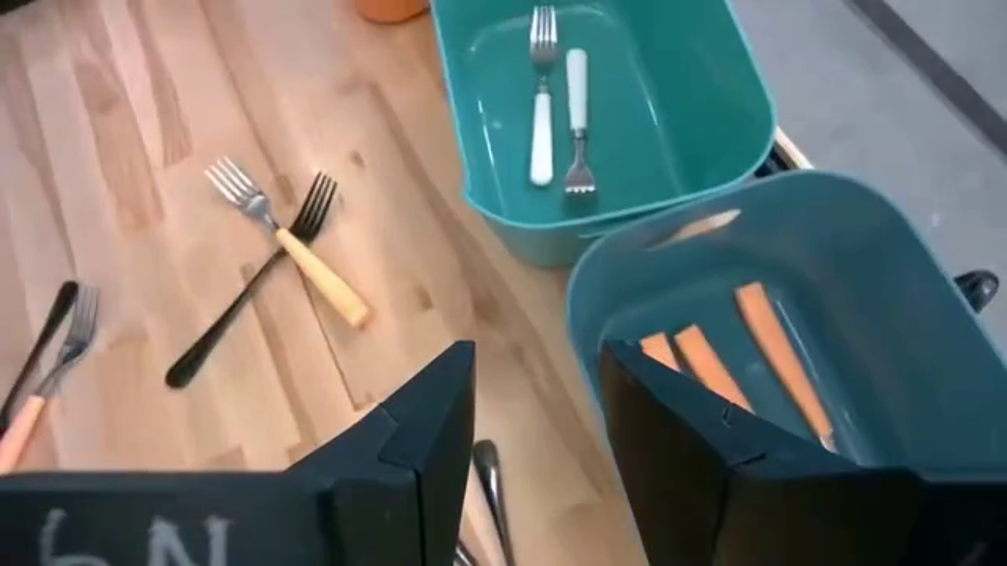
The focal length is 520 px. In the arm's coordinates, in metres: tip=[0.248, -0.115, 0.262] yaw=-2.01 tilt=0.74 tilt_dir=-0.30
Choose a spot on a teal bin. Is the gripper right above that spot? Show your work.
Teal bin: at (680, 107)
Where the gripper would land: (568, 449)
Offset right in the image ≈ 0.096 m
Offset up in the image ≈ 0.241 m
Image right, in the arm's axes = (cos(yaw), sin(yaw)) = (cos(-2.01), sin(-2.01)) = (-0.425, -0.905)
Image up, in the arm's axes = (-sin(yaw), cos(yaw)) = (0.905, -0.425)
Move = offset right · image right + offset up · image up = 0.096 · (-0.425, -0.905) + 0.241 · (0.905, -0.425) = (0.177, -0.189) m
Goal = tip + move = (0.248, -0.115) + (0.177, -0.189) = (0.425, -0.304) m
Length of the move = √(0.177² + (-0.189)²) = 0.259 m
Lined up (within 0.02 m)? 0.259 ≥ 0.02, so no
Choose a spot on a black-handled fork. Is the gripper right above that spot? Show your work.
Black-handled fork: at (309, 220)
Where the gripper would land: (568, 449)
Offset right in the image ≈ -0.204 m
Offset up in the image ≈ 0.180 m
Image right, in the arm's axes = (cos(yaw), sin(yaw)) = (cos(-2.01), sin(-2.01)) = (-0.425, -0.905)
Image up, in the arm's axes = (-sin(yaw), cos(yaw)) = (0.905, -0.425)
Move = offset right · image right + offset up · image up = -0.204 · (-0.425, -0.905) + 0.180 · (0.905, -0.425) = (0.250, 0.108) m
Goal = tip + move = (0.248, -0.115) + (0.250, 0.108) = (0.498, -0.007) m
Length of the move = √(0.250² + 0.108²) = 0.272 m
Lined up (within 0.02 m)? 0.272 ≥ 0.02, so no
